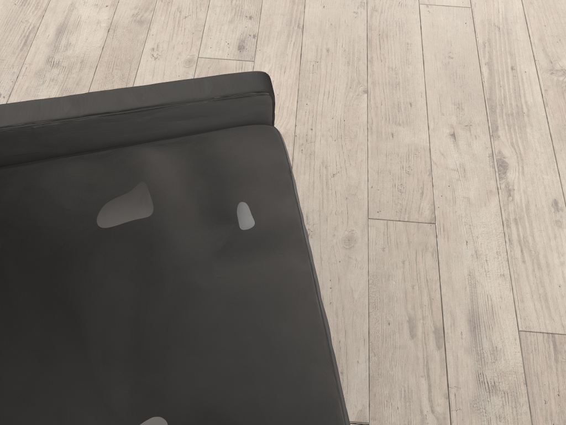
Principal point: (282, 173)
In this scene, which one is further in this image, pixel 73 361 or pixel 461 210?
pixel 461 210

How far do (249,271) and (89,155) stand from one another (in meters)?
0.47

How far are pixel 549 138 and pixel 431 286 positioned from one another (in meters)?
0.73

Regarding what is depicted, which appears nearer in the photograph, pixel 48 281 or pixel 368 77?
pixel 48 281

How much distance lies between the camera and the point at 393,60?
1.89 meters

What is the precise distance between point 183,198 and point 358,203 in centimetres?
73

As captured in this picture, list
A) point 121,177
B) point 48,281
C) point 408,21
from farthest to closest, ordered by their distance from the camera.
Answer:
1. point 408,21
2. point 121,177
3. point 48,281

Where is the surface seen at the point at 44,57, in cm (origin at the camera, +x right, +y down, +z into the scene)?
(-91, -44, 187)

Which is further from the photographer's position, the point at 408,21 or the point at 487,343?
the point at 408,21

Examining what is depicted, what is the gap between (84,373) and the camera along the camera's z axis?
868mm

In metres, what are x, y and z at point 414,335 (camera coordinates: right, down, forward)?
(0.38, 0.46, 1.41)

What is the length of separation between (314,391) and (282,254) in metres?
0.26

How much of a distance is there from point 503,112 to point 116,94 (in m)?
1.37

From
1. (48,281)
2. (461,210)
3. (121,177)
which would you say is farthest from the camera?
(461,210)

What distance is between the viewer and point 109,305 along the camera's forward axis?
92 cm

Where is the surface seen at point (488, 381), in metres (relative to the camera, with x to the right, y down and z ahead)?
(0.57, 0.57, 1.35)

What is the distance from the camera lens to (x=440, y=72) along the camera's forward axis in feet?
6.12

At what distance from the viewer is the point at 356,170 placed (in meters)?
1.66

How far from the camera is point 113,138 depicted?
3.67ft

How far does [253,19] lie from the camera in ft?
6.49

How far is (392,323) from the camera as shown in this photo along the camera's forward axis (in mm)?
1421

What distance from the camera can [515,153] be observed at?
5.58 feet

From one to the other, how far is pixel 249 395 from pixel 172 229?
0.35 meters
